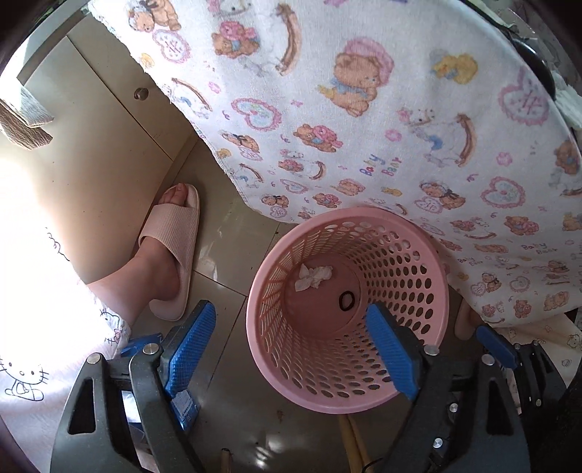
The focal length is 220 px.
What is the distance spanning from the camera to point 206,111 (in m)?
0.137

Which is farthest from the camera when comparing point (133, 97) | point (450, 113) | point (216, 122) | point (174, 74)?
point (133, 97)

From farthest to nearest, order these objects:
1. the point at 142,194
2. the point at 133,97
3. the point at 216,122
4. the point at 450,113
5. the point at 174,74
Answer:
the point at 142,194 > the point at 133,97 > the point at 216,122 > the point at 174,74 > the point at 450,113

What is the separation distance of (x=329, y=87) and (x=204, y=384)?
53.8 cm

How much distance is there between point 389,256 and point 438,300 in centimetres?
10.0

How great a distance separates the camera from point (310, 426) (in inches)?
15.68

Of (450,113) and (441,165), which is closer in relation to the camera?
(450,113)

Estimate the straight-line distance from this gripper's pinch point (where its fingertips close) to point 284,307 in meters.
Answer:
0.298

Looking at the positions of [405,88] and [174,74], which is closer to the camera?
[405,88]

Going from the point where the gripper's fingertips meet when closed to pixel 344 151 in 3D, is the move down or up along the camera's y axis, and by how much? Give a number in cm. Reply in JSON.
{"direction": "up", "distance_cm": 9.7}

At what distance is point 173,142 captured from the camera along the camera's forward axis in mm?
343

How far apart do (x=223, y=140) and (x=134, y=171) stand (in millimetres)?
218

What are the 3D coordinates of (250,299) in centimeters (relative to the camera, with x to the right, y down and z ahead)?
(-3.9, 5.6, 21.3)

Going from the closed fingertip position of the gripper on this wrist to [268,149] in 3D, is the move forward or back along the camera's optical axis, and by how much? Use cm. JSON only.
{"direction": "forward", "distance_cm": 4.3}

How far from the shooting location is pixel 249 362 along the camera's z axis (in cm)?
41.1

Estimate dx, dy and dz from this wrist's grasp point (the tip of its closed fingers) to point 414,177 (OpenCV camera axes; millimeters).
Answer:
(85, -80, 1)

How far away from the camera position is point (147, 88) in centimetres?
20.8

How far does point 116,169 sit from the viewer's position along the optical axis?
0.784 feet

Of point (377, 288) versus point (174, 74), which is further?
point (377, 288)

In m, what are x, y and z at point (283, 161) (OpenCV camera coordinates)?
(-0.006, -0.072, 0.188)

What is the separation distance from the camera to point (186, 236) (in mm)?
384

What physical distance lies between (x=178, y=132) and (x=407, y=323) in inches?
19.86

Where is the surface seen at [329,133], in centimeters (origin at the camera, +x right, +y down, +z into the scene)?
(2.5, -6.8, 12.5)

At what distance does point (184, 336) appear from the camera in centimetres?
7.9

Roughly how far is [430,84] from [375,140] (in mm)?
56

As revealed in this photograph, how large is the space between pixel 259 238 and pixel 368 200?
26.2cm

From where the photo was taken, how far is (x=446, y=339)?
1.382 ft
